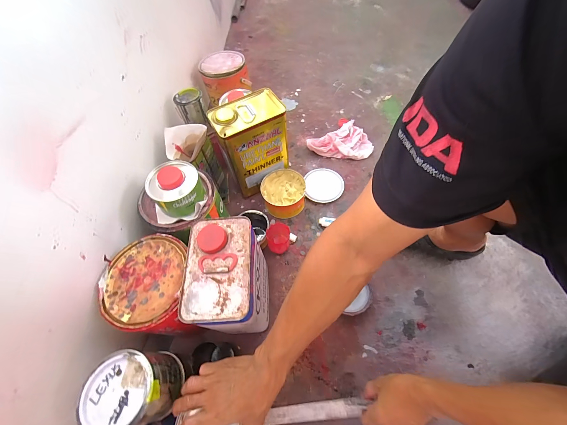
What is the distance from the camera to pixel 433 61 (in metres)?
0.981

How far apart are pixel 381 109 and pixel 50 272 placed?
3.200 feet

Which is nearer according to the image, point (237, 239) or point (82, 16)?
point (237, 239)

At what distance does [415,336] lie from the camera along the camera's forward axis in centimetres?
54.3

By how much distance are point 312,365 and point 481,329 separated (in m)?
0.376

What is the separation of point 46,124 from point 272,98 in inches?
16.53

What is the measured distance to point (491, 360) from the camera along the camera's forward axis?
0.509 meters

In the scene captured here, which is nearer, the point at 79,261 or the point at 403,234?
the point at 403,234

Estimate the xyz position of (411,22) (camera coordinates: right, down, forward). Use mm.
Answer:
(658, -976, 1264)

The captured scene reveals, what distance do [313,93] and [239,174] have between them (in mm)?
537

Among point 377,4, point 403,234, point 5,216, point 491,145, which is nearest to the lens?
point 491,145

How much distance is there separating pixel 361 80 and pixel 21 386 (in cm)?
119.5

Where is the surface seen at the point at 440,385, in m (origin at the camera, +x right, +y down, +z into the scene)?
(0.240, 0.264, 0.375)

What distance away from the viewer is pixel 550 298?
22.09 inches

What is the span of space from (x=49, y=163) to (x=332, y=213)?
1.966ft

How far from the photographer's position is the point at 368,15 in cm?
127.0

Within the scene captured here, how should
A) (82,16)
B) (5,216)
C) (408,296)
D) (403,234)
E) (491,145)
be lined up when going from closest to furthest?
(491,145), (403,234), (5,216), (408,296), (82,16)

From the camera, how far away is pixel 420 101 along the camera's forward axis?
0.200 m

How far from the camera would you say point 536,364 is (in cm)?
50.7

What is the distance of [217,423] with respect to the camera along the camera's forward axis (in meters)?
0.347

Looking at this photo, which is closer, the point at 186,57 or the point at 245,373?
the point at 245,373

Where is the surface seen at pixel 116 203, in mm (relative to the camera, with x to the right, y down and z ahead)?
(-336, -18, 497)

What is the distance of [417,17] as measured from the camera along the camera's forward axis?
129.5cm
